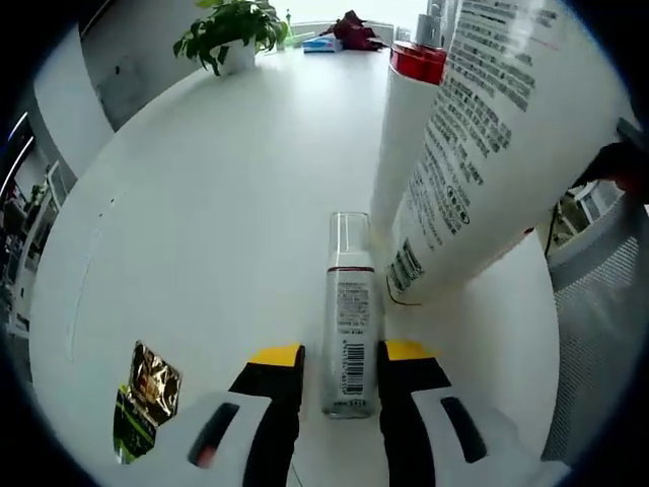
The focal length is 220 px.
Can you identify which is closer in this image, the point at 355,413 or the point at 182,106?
the point at 355,413

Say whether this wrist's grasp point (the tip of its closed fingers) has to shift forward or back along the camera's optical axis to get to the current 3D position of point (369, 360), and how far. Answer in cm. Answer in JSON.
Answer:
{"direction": "back", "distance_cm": 3.1}

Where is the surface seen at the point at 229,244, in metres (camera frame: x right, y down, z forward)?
(-0.081, 0.001, 0.162)

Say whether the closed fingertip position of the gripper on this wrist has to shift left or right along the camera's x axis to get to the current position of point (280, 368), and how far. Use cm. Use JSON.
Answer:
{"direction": "left", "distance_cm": 1.8}

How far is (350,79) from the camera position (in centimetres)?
36.2

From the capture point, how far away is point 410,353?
0.078 metres

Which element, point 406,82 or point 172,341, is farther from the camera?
point 172,341

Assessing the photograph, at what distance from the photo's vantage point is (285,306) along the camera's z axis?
13.7cm

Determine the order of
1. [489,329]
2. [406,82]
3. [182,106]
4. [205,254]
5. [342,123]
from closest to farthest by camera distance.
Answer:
[406,82], [489,329], [205,254], [342,123], [182,106]

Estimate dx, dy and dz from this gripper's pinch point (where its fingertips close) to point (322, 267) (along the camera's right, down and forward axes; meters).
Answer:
(-0.001, -0.033, 0.026)

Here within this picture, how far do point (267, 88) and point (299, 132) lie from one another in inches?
9.28

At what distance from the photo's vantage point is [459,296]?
0.134 meters

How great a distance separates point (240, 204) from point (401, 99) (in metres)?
0.162

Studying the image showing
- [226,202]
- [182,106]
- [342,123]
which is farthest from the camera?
[182,106]

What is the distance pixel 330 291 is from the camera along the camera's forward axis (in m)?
0.114

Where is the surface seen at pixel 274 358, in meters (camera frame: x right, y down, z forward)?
(-0.024, 0.051, 0.084)

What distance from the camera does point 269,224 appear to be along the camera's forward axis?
171 mm

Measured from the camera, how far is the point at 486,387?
0.317ft

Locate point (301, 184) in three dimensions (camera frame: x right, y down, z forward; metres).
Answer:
(-0.025, -0.055, 0.193)

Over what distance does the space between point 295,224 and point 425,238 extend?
0.121m

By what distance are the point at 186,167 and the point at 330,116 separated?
20.8 cm

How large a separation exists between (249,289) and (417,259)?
11.6 cm

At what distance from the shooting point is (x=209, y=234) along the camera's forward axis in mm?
168

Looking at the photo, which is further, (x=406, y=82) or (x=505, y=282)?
(x=505, y=282)

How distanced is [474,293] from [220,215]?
225 mm

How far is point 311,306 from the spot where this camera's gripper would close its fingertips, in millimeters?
17

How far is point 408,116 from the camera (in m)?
0.066
